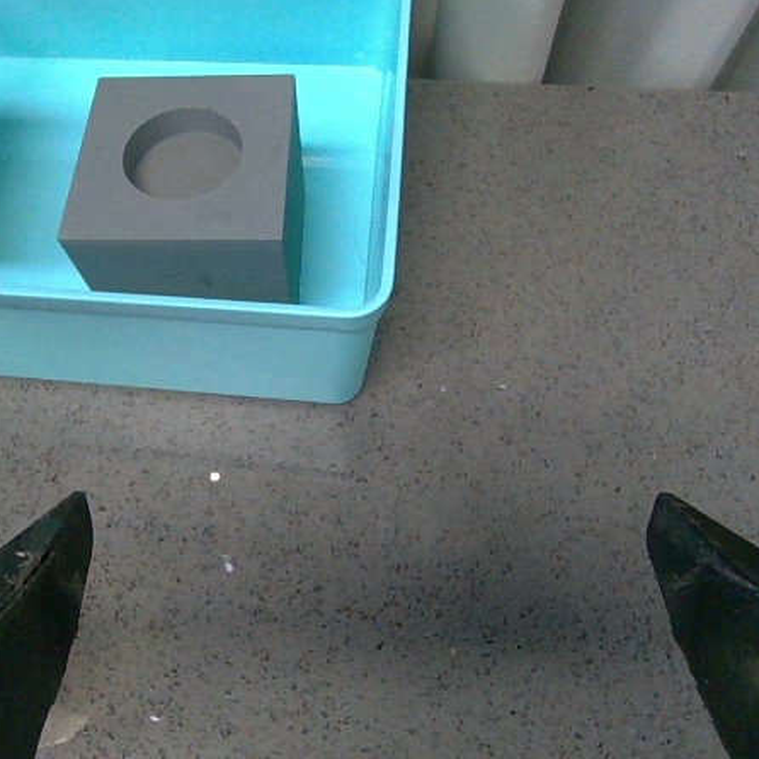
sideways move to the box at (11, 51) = 7.6 inches to the left
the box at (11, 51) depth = 16.8 inches
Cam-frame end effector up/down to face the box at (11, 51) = Up
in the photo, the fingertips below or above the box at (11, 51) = Below
